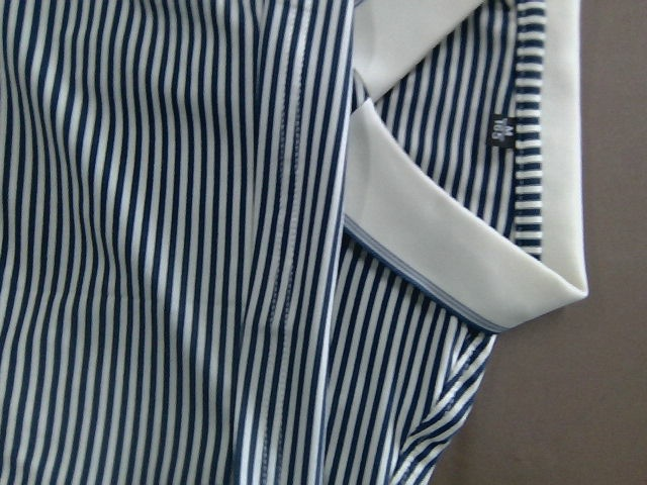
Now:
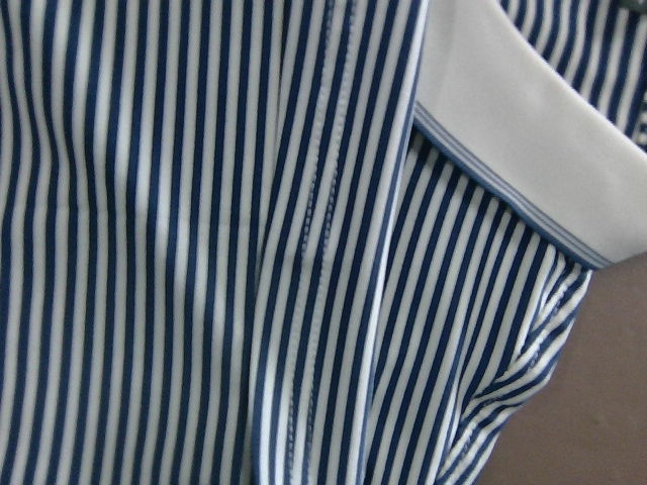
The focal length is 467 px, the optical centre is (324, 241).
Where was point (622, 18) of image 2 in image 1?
[495, 151]
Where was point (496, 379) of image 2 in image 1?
[423, 420]
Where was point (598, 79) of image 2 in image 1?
[483, 193]
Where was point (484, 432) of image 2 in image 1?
[421, 465]
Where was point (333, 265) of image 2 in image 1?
[292, 333]
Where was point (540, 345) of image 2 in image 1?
[455, 392]
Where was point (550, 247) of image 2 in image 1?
[453, 317]
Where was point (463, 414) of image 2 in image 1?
[401, 449]
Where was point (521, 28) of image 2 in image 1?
[420, 161]
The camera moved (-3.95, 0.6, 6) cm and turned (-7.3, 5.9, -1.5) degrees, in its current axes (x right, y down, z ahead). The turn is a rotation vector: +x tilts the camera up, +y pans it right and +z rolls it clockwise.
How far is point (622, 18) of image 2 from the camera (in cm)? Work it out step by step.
Match in image 1: (495, 151)
Lens distortion: small
Without the rotation = (495, 151) rotated by (7.3, -5.9, 1.5) degrees = (450, 95)
Parallax in x = 450 − 622 = -172 px
Pixels from centre = 450 − 324 = 126 px
Depth = (focal length × move right − pixels from centre × move ahead) / parallax = (467 × (-3.95) − 126 × 6) / (-172) = (-1844.65 − 756) / (-172) = -2600.65 / (-172) = 15.1 cm
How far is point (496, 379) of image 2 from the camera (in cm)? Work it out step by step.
Match in image 1: (423, 420)
Lens distortion: small
Without the rotation = (423, 420) rotated by (7.3, -5.9, 1.5) degrees = (367, 354)
Parallax in x = 367 − 496 = -129 px
Pixels from centre = 367 − 324 = 43 px
Depth = (focal length × move right − pixels from centre × move ahead) / parallax = (467 × (-3.95) − 43 × 6) / (-129) = (-1844.65 − 258) / (-129) = -2102.65 / (-129) = 16.3 cm
